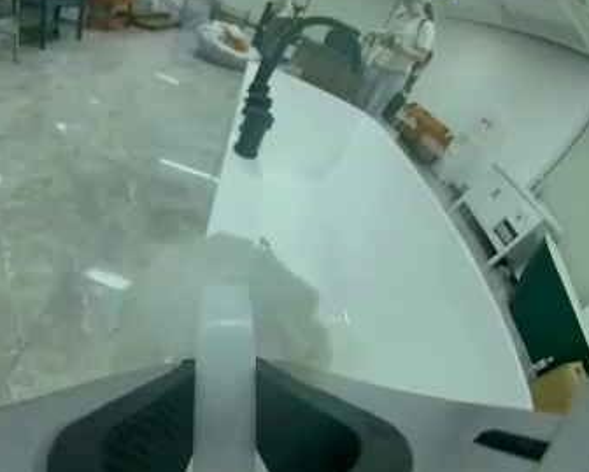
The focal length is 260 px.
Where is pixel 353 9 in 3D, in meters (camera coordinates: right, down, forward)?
(1.459, -4.500, 4.594)

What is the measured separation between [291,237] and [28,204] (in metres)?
1.058

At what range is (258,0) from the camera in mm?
4254

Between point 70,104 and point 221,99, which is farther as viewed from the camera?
point 221,99

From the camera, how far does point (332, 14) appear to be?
15.087 ft

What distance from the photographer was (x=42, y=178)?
29.93 inches

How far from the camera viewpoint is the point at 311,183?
145.3cm

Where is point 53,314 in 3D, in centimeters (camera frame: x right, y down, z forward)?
(-66.6, 23.7, 53.8)

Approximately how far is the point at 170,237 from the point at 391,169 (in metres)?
0.943

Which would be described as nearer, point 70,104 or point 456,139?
point 70,104

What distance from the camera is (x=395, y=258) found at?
0.940m

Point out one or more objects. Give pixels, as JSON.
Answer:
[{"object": "flat white handle", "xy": [223, 434]}]

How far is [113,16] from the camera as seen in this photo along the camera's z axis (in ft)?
7.715

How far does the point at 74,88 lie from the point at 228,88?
1.451 metres

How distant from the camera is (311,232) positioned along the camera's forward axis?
3.886ft

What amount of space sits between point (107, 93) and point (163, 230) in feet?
4.213

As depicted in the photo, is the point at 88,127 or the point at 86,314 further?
the point at 88,127

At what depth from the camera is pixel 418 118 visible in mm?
4602
